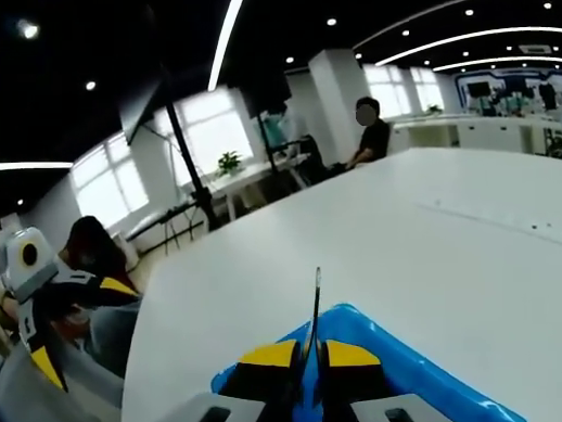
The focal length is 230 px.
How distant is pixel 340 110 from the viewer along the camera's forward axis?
11.671 ft

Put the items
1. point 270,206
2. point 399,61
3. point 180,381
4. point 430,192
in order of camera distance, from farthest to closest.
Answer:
point 399,61 → point 270,206 → point 430,192 → point 180,381

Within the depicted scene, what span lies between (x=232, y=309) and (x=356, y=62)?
4427mm

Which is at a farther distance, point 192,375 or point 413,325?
point 192,375

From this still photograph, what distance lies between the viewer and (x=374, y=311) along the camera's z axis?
0.201 meters

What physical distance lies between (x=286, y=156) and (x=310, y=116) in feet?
7.920

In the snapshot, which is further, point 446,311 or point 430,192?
point 430,192

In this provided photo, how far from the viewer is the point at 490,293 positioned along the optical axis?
14.3 cm

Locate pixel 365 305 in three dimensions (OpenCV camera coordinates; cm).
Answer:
(8.7, 9.9, 21.4)

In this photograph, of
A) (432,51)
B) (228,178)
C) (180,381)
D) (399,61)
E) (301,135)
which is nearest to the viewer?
(180,381)

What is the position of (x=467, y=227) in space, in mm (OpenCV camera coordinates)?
(275, 18, 257)

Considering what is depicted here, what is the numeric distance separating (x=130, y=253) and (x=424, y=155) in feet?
14.765

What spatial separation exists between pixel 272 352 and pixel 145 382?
250 millimetres

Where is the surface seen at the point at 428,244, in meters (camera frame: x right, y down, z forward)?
(0.200, 0.043, 0.264)

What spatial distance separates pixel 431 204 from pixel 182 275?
0.534 meters

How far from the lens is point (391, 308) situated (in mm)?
195

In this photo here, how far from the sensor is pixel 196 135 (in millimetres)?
3893

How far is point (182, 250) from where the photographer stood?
639mm

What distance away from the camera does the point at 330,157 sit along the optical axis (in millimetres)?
4422

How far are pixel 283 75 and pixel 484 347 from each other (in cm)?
189.6

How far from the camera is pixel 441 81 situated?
4.520 m

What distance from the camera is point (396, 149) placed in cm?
253.9

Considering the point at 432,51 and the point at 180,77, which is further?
the point at 432,51
